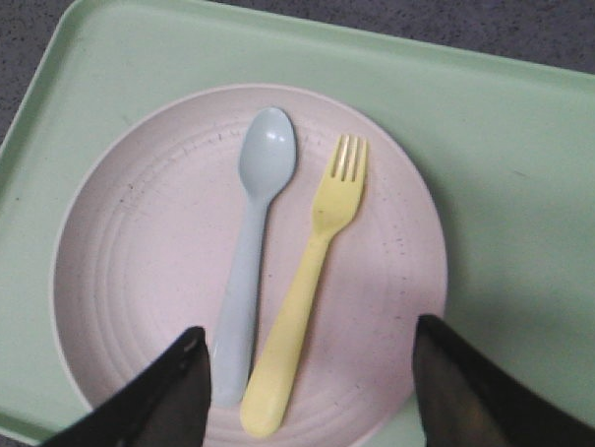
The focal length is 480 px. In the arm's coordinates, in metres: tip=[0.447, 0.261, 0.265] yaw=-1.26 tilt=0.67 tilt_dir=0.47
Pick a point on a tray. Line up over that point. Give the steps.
Tray: pixel (513, 143)
Spot straight below the gripper: (354, 366)
Offset right in the image ≈ 0.096 m
Offset up in the image ≈ 0.118 m
Image right, in the arm's axes = (cos(yaw), sin(yaw)) = (cos(-1.26), sin(-1.26)) = (0.306, -0.952)
Image up, in the arm's axes = (-sin(yaw), cos(yaw)) = (0.952, 0.306)
Move = offset right × image right + offset up × image up = 0.096 × (0.306, -0.952) + 0.118 × (0.952, 0.306) = (0.142, -0.055) m
New position = tip + move = (0.447, 0.261) + (0.142, -0.055) = (0.589, 0.206) m
Length of the move = √(0.142² + (-0.055)²) = 0.152 m
Already lined up (within 0.02 m)? 0.152 ≥ 0.02, so no
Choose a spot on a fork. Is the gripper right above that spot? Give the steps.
Fork: pixel (336, 199)
Spot straight below the gripper: (354, 366)
Offset right in the image ≈ -0.004 m
Offset up in the image ≈ 0.089 m
Image right, in the arm's axes = (cos(yaw), sin(yaw)) = (cos(-1.26), sin(-1.26)) = (0.306, -0.952)
Image up, in the arm's axes = (-sin(yaw), cos(yaw)) = (0.952, 0.306)
Move = offset right × image right + offset up × image up = -0.004 × (0.306, -0.952) + 0.089 × (0.952, 0.306) = (0.084, 0.031) m
New position = tip + move = (0.447, 0.261) + (0.084, 0.031) = (0.531, 0.292) m
Length of the move = √(0.084² + 0.031²) = 0.090 m
Lined up (within 0.02 m)? 0.090 ≥ 0.02, so no
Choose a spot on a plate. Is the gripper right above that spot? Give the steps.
Plate: pixel (150, 226)
Spot straight below the gripper: (354, 366)
Offset right in the image ≈ -0.110 m
Offset up in the image ≈ 0.078 m
Image right, in the arm's axes = (cos(yaw), sin(yaw)) = (cos(-1.26), sin(-1.26)) = (0.306, -0.952)
Image up, in the arm's axes = (-sin(yaw), cos(yaw)) = (0.952, 0.306)
Move = offset right × image right + offset up × image up = -0.110 × (0.306, -0.952) + 0.078 × (0.952, 0.306) = (0.041, 0.129) m
New position = tip + move = (0.447, 0.261) + (0.041, 0.129) = (0.488, 0.390) m
Length of the move = √(0.041² + 0.129²) = 0.135 m
Lined up (within 0.02 m)? 0.135 ≥ 0.02, so no
